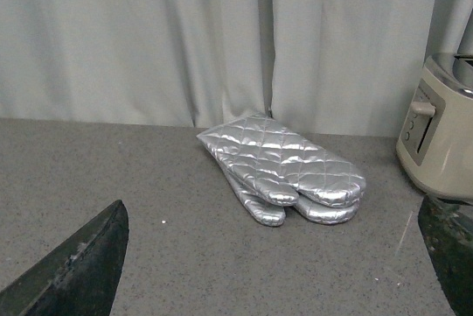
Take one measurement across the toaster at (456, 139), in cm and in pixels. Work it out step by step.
True size ≈ 22.2 cm
Endpoints: (456, 54), (456, 199)
Size in pixels = 199 − 54 = 145 px
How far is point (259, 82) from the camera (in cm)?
64.5
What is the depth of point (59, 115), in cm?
71.1
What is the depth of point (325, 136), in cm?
69.1
